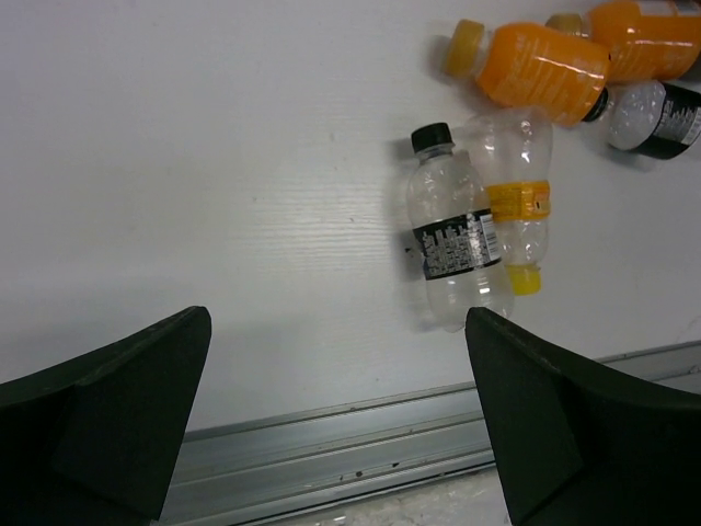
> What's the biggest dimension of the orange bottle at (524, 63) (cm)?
11.7
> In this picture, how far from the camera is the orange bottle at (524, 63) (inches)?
12.3
